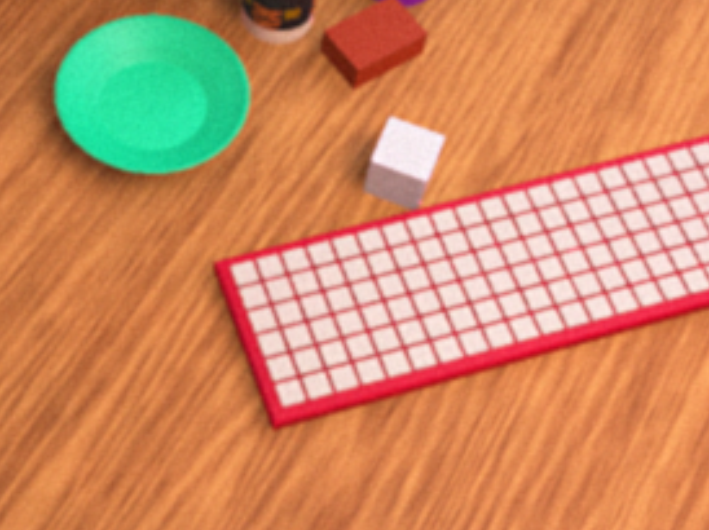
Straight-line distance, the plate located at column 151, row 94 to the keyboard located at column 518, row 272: 304 millimeters.
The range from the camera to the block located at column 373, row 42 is 1140 millimeters.
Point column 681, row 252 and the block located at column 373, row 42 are 274 millimeters apart.
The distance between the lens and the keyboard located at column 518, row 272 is 1066 millimeters.
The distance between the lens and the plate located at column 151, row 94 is 1115 millimeters.
